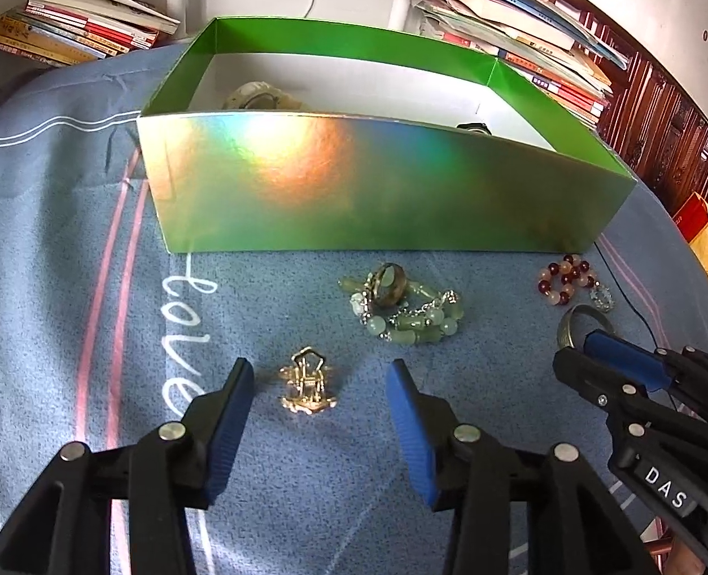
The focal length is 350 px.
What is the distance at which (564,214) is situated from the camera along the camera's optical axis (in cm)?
17.6

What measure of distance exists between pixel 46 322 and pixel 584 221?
0.990 feet

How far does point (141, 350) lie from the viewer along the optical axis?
0.390 feet

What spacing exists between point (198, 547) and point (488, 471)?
0.09m

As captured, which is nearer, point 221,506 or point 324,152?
point 221,506

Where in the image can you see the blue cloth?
(8, 316)

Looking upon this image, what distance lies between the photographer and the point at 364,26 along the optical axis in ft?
0.77

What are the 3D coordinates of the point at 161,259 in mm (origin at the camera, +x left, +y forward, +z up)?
(91, 147, 13)

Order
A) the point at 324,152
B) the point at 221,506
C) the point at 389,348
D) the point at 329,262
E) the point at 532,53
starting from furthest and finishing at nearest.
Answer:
the point at 532,53 → the point at 329,262 → the point at 389,348 → the point at 324,152 → the point at 221,506

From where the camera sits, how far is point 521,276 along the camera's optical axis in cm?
19.0

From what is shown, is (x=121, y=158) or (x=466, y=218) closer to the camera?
(x=466, y=218)

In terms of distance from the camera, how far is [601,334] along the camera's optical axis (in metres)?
0.16

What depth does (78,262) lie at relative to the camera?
13.2 centimetres

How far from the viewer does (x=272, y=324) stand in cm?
14.1

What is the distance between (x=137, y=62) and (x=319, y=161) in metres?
0.36

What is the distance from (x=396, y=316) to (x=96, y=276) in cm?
14.3

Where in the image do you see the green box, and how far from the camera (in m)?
(375, 192), 0.141 m

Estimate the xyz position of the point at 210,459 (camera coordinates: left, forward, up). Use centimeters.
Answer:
(3.1, 6.6, -3.9)

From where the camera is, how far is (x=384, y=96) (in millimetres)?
294
